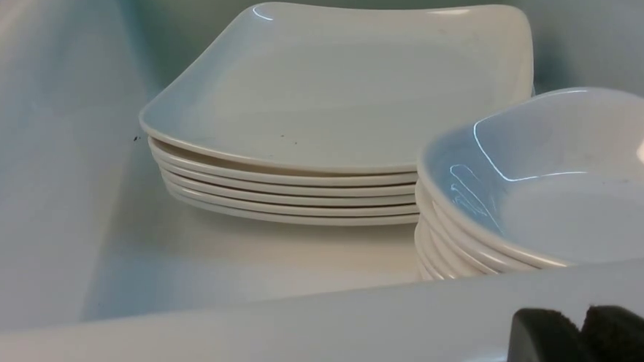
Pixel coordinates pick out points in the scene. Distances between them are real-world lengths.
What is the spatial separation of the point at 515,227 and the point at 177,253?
20.0 cm

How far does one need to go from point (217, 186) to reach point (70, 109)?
11.2 cm

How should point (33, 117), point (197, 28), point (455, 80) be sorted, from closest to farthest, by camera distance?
point (33, 117), point (455, 80), point (197, 28)

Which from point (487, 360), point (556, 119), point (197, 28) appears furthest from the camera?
point (197, 28)

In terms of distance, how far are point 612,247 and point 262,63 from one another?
31.4 centimetres

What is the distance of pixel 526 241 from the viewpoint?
24.5 centimetres

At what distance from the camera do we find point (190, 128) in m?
0.398

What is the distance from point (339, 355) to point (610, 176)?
0.639 feet

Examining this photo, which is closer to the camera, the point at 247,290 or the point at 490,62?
the point at 247,290

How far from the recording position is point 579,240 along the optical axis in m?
0.245

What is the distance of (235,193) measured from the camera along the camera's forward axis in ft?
1.224

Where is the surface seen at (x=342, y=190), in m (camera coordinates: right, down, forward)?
(0.011, 0.005, 0.359)

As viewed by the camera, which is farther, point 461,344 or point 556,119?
point 556,119

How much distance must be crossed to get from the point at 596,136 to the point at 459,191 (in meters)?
0.072

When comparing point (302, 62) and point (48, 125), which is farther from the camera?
point (302, 62)

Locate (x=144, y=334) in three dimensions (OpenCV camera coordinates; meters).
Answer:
(-0.035, 0.031, 0.131)

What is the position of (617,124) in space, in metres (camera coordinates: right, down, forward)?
(0.126, -0.024, 0.284)

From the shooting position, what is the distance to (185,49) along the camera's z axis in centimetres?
58.9

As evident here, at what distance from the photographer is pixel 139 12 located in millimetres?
566

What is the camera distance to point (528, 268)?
0.672 feet

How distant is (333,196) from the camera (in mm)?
364

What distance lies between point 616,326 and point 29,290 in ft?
0.933

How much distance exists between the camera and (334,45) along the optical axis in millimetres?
512
